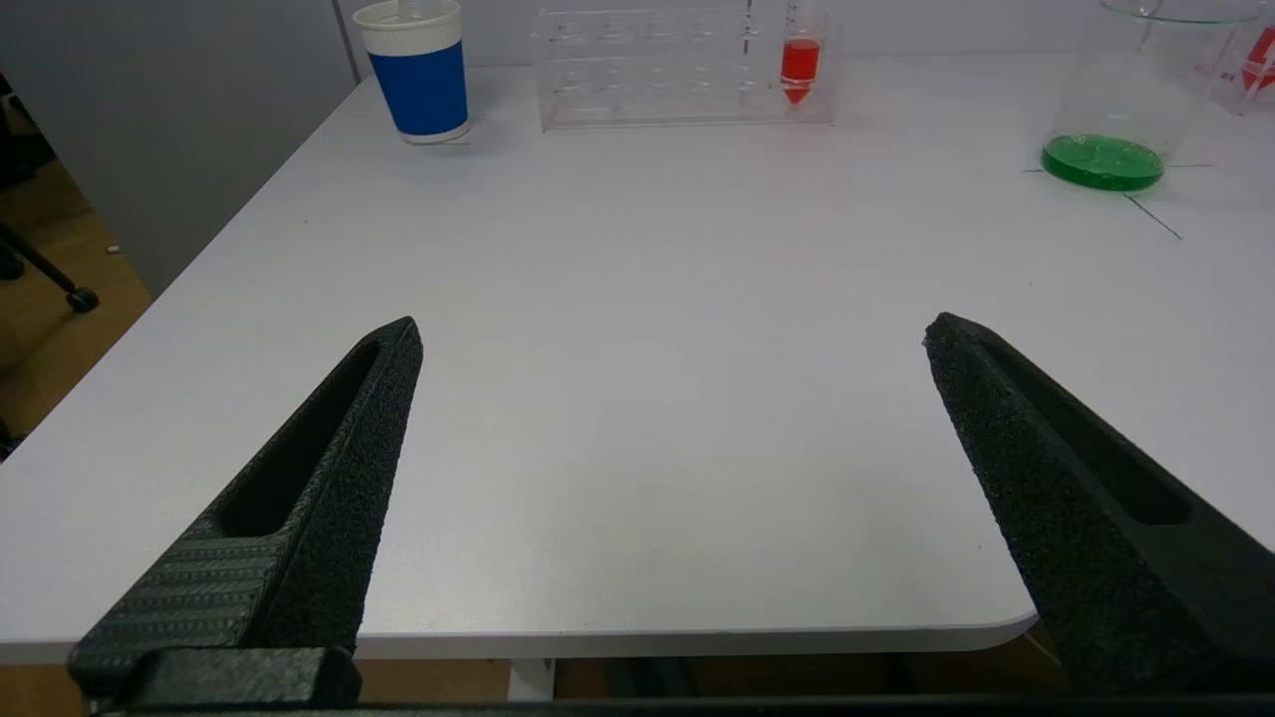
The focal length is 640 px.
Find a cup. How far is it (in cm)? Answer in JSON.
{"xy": [413, 48], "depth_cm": 47.8}
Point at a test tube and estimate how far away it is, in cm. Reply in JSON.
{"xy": [803, 41], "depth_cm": 49.7}
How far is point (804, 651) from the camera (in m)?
0.224
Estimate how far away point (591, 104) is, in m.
0.553
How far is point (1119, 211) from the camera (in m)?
0.410
